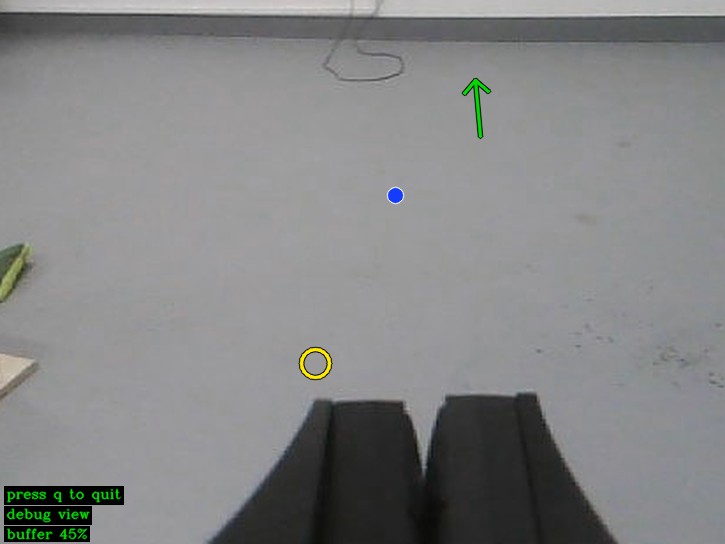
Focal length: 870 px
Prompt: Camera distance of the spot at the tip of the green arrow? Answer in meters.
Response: 2.86

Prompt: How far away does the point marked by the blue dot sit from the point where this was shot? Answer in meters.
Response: 2.20

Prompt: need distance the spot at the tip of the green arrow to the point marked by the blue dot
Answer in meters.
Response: 0.85

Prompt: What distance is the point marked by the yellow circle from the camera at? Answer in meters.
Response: 1.63

